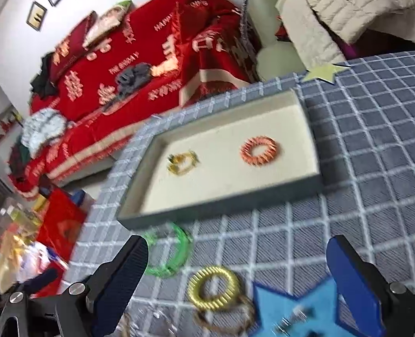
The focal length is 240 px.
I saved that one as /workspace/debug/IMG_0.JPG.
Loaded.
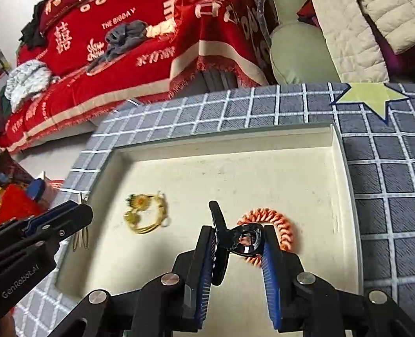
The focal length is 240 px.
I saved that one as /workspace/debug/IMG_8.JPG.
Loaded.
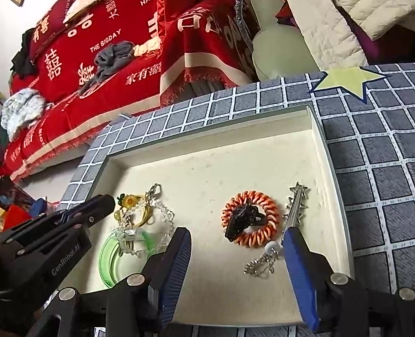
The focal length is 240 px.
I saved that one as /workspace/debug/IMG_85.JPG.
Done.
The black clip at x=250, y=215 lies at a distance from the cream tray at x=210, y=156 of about 12.0cm.
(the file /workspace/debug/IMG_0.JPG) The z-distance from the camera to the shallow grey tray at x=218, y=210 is 28.6cm.
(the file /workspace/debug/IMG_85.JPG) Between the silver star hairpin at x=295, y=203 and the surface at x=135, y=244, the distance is 17.2cm.
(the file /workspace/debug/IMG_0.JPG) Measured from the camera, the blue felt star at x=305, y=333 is 15.6cm away.
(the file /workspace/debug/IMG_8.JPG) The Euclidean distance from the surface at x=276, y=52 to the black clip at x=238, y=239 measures 61.5cm.
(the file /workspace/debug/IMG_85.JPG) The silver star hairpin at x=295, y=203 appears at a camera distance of 20.1cm.
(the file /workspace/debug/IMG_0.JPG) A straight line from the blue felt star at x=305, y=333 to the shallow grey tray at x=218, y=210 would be 17.2cm long.
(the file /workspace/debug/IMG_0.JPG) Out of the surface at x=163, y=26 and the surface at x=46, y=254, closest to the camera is the surface at x=46, y=254.
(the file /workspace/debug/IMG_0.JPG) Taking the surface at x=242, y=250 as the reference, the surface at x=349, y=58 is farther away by 30.3cm.
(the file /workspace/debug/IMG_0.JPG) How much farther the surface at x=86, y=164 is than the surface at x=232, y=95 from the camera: 106.5cm.
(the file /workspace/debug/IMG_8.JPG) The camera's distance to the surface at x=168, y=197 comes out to 27.8cm.
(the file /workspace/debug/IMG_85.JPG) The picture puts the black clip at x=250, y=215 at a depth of 19.3cm.
